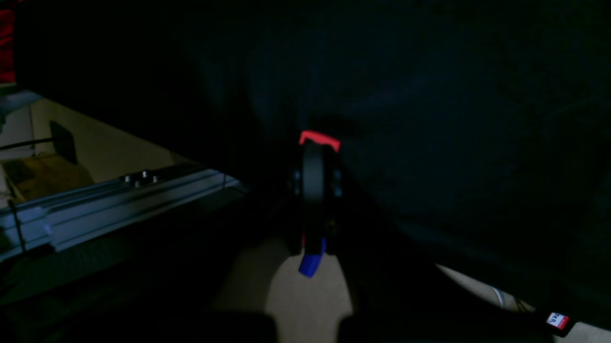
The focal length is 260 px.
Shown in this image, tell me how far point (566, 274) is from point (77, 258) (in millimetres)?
474

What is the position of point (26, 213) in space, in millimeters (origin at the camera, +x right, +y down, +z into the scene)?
(-363, 50, 324)

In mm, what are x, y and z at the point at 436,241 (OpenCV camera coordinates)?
(76, 41, 157)

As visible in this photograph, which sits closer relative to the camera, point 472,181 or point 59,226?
point 472,181

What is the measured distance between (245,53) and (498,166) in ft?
0.614

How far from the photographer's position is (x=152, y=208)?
16.82 inches

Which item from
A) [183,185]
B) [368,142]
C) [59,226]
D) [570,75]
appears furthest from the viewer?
[183,185]

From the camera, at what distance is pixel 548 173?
0.122 m

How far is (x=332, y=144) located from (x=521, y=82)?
0.102 metres

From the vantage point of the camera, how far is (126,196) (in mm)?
400

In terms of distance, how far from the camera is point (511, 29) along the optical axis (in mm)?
118

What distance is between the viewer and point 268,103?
20.1 centimetres

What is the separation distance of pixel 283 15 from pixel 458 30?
0.366 ft

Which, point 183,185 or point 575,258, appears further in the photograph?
point 183,185

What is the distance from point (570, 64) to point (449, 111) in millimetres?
50

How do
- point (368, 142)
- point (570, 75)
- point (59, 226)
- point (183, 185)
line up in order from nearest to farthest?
point (570, 75) < point (368, 142) < point (59, 226) < point (183, 185)

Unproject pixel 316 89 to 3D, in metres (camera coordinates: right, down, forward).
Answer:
(0.004, -0.058, 0.177)

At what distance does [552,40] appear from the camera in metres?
0.112

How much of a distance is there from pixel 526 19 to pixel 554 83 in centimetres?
3.1

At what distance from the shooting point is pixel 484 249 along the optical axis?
0.473 ft

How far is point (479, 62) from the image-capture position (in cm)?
12.7

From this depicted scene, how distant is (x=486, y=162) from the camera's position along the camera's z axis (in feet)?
0.442
